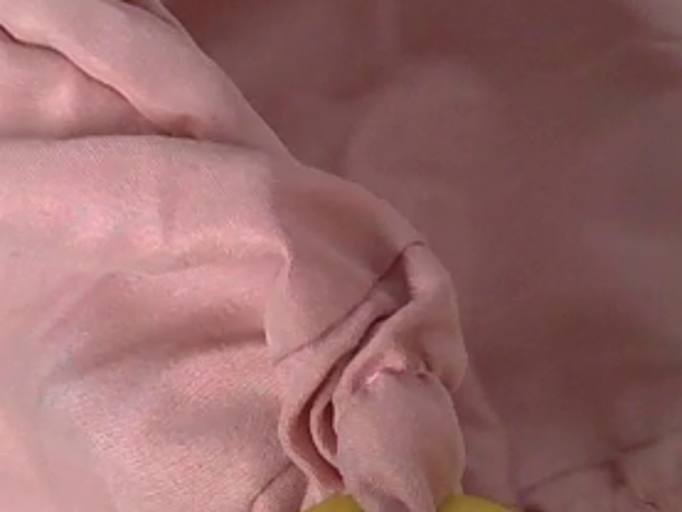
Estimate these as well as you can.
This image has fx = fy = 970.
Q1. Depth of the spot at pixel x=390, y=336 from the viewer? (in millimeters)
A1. Roughly 107 millimeters from the viewpoint.

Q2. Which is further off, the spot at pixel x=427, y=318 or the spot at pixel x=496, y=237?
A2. The spot at pixel x=496, y=237 sits farther back.

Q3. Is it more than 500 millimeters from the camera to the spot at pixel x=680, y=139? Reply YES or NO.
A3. NO

